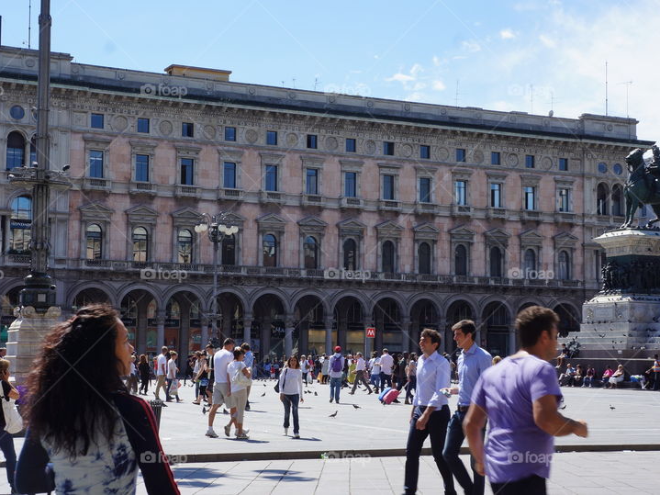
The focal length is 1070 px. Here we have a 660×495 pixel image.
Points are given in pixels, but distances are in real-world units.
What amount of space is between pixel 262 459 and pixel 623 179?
59774 mm

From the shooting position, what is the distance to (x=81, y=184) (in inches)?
2211

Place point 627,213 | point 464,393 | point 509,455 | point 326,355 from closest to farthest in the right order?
point 509,455 < point 464,393 < point 627,213 < point 326,355

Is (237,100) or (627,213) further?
(237,100)

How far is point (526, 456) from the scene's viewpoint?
18.7 feet

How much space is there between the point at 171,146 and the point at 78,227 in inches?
270

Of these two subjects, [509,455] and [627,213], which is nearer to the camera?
[509,455]

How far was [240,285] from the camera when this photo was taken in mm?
59404

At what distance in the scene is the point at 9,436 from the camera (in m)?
10.7

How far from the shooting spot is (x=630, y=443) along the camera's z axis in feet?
53.9

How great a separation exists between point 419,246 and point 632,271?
33.0 meters

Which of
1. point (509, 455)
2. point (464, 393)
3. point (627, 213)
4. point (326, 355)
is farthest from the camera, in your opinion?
point (326, 355)

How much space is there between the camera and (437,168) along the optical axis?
65565 mm

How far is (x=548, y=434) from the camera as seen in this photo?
5.71 m

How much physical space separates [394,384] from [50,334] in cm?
3426

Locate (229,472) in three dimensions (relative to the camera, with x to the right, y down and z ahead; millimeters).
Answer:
(-1230, 2764, 13179)

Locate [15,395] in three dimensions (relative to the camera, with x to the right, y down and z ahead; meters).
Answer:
(-3.32, 1.56, 11.30)

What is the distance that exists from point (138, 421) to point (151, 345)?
54.8 metres

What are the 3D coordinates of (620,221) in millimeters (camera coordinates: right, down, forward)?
(18918, -1677, 69946)

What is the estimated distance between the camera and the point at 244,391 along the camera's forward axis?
17734 mm

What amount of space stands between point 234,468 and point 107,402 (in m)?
9.52

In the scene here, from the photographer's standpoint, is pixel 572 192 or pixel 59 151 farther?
pixel 572 192

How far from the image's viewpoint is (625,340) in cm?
3272
